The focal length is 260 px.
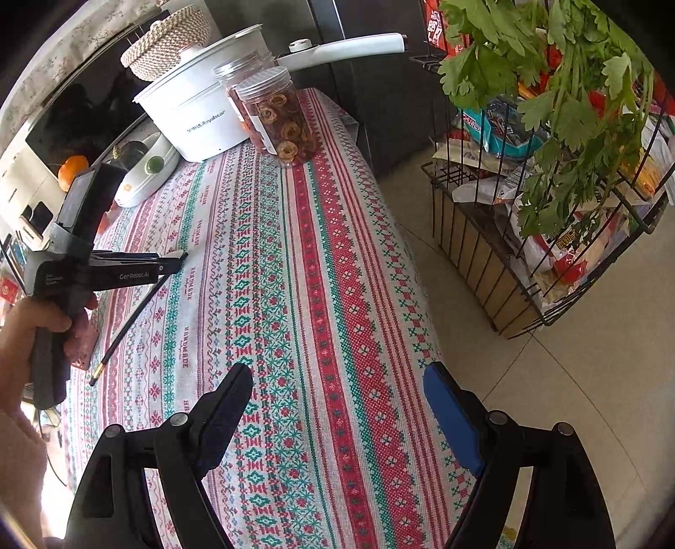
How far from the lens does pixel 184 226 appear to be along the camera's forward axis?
28.6cm

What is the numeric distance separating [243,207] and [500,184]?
0.29 metres

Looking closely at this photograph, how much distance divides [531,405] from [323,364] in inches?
18.13

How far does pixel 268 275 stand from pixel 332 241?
6.2 centimetres

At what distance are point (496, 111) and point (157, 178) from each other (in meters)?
0.50

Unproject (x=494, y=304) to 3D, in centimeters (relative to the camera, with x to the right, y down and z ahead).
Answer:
(25.0, 1.2, 36.5)

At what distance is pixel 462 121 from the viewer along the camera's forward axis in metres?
0.21

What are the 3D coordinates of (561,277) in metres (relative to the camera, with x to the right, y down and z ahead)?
(0.229, -0.020, 0.195)

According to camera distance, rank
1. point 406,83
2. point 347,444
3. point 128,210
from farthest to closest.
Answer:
point 406,83, point 128,210, point 347,444

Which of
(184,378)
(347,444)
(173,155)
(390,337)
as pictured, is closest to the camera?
(347,444)

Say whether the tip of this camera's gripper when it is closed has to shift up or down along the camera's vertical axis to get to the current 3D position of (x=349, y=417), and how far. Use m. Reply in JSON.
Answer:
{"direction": "down", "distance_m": 0.038}

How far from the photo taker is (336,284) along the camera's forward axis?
7.57 inches

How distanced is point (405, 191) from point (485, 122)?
1.433ft

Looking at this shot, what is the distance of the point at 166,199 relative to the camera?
1.095ft

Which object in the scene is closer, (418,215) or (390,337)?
(390,337)

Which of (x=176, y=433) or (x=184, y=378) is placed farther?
(x=184, y=378)

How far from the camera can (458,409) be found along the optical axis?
0.08m

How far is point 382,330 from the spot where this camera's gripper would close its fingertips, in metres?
0.05

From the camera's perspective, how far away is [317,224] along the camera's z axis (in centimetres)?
22.7

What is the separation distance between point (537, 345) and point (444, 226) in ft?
1.02

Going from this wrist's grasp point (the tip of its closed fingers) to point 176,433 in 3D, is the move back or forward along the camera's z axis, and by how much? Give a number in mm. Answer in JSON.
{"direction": "back", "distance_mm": 68}

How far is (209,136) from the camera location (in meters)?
0.29

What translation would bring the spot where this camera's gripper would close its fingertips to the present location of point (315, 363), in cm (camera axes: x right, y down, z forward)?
(-1.7, 0.8, 4.3)

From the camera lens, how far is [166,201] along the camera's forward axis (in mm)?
331

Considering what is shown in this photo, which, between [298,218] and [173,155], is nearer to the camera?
[298,218]

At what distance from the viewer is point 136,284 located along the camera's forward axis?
6.62 inches

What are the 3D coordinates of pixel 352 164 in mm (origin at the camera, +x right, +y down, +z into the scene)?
(15, -143, 255)
